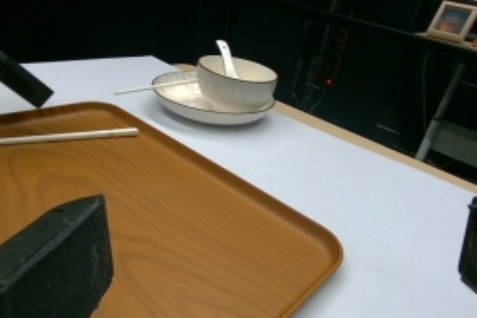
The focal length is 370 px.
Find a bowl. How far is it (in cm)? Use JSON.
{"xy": [243, 94], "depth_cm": 48.0}
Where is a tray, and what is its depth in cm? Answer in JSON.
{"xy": [226, 258], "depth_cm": 28.3}
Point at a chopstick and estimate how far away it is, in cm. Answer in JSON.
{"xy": [128, 131], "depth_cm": 42.6}
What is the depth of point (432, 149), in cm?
185.0
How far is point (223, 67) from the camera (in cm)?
55.7
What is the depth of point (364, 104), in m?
2.192
